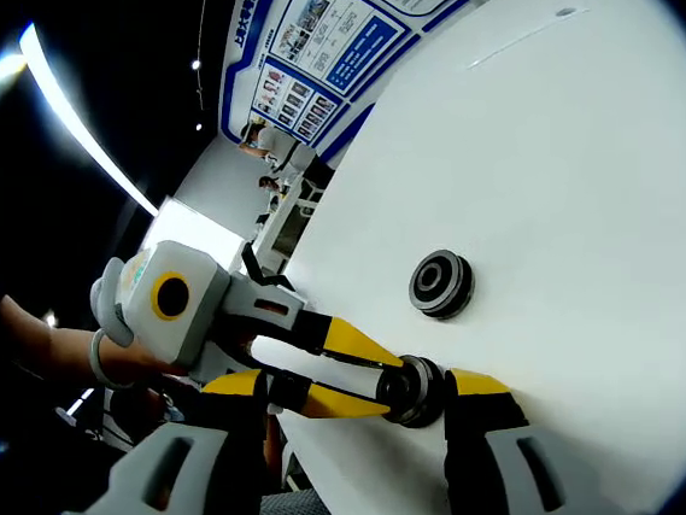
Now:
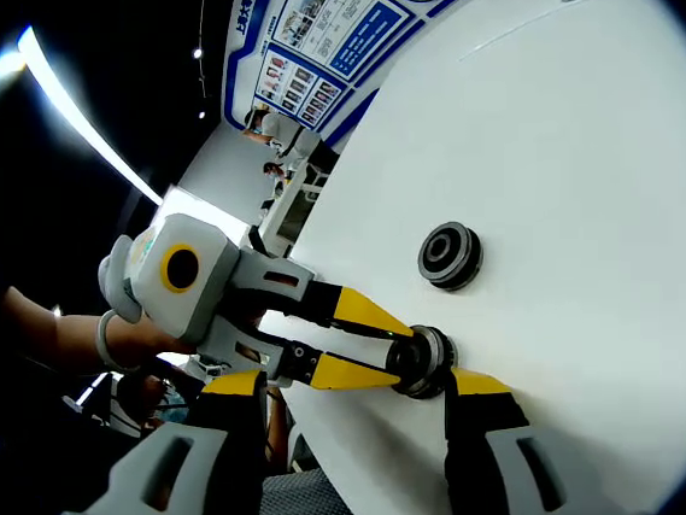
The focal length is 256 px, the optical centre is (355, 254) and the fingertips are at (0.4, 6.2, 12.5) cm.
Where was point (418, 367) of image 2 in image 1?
[408, 396]
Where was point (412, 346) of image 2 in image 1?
[402, 376]
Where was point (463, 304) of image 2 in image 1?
[455, 331]
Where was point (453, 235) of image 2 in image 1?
[444, 264]
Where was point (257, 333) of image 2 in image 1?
[248, 360]
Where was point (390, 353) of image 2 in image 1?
[379, 383]
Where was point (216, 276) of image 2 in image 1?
[206, 304]
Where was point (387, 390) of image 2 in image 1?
[378, 418]
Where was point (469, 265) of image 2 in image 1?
[460, 294]
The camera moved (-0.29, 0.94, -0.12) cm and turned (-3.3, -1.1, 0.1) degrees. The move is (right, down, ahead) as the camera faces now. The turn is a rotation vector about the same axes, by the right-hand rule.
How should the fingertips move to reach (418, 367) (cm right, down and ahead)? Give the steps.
Same point in image 1: (408, 396)
Lens distortion: too large to triangulate
Estimated depth ~ 12.3 cm
Right of the camera ~ 3.3 cm
Down from the camera ~ 6.0 cm
Offset = (right, down, depth) - fingertips = (3.3, 6.0, 12.3) - (0.4, 6.2, 12.5) = (2.9, -0.2, -0.2) cm
Would closing now pinch that exact spot? maybe
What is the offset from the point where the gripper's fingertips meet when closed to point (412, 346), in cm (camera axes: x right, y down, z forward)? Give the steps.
Same point in image 1: (402, 376)
Lens distortion: too large to triangulate
Estimated depth ~ 13.2 cm
Right of the camera ~ 3.2 cm
Down from the camera ~ 5.1 cm
Offset = (right, down, depth) - fingertips = (3.2, 5.1, 13.2) - (0.4, 6.2, 12.5) = (2.8, -1.1, 0.7) cm
Would closing now pinch that exact spot? maybe
